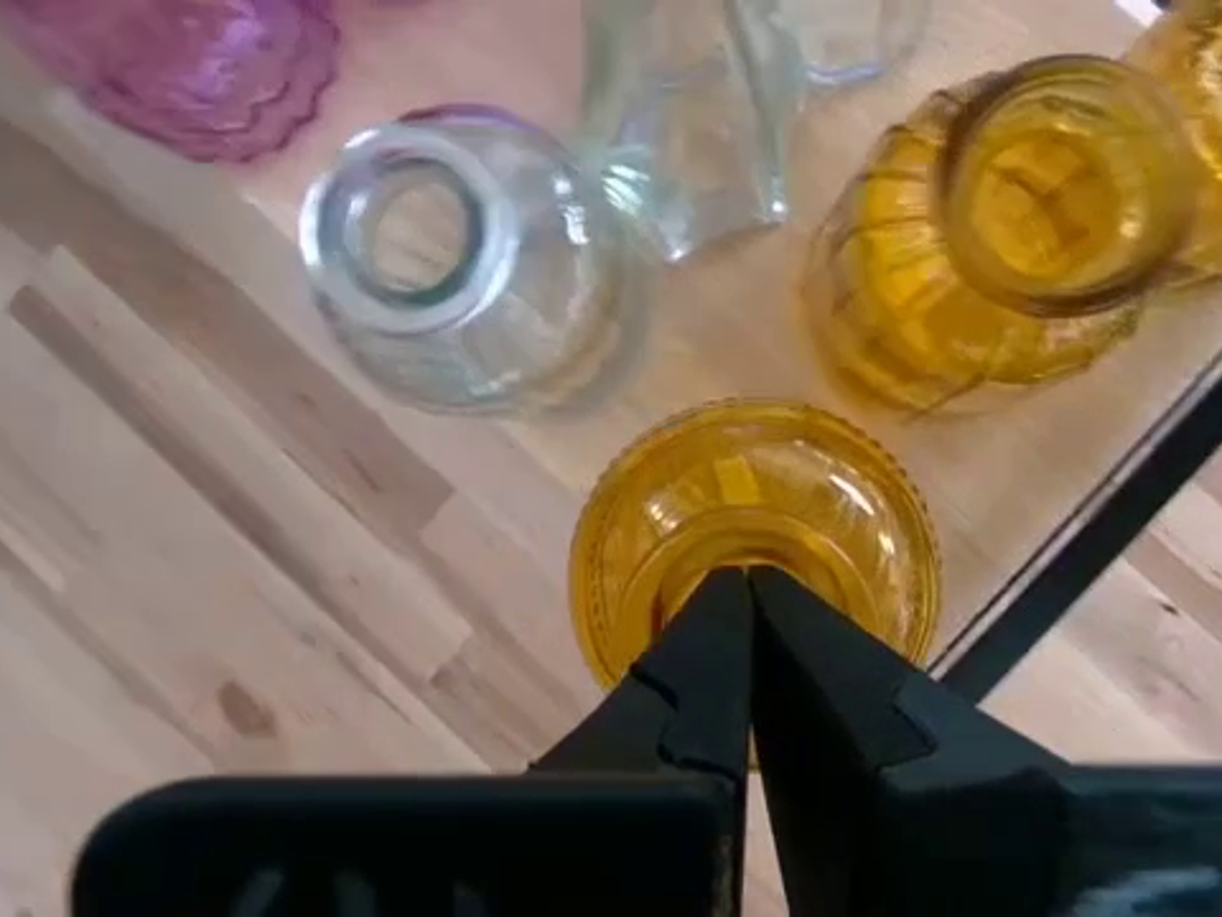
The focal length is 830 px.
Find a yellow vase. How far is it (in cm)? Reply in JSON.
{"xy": [754, 482], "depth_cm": 12.3}
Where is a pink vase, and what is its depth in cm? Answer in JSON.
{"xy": [207, 72], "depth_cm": 20.6}
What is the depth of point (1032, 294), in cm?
11.7
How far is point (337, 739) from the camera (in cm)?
39.3
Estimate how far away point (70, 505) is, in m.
0.401
